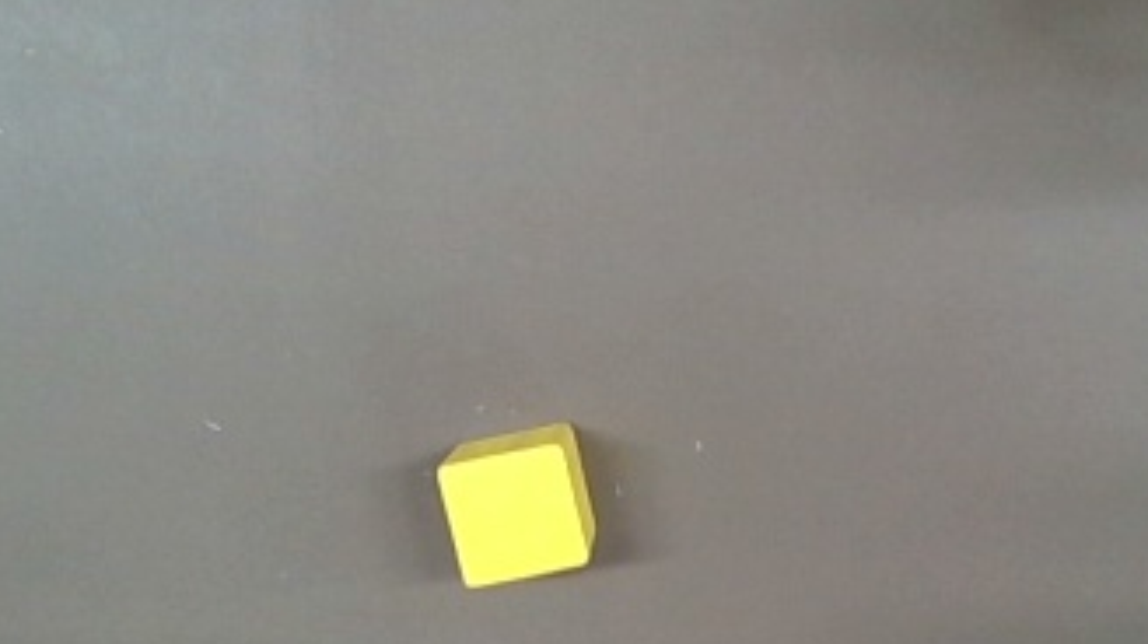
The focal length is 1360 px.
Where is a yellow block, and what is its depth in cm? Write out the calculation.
Pixel: (519, 505)
Edge pixels: (502, 435), (532, 575)
Size in pixels = sqrt((532 - 502)**2 + (575 - 435)**2) = 143 px
Actual size ~ 5.5 cm
Depth = focal length * actual size / size in pixels = 1360 * 5.5 / 143 = 52.3 cm
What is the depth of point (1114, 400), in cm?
56.2
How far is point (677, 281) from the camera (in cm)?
55.3
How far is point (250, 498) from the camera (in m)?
0.565
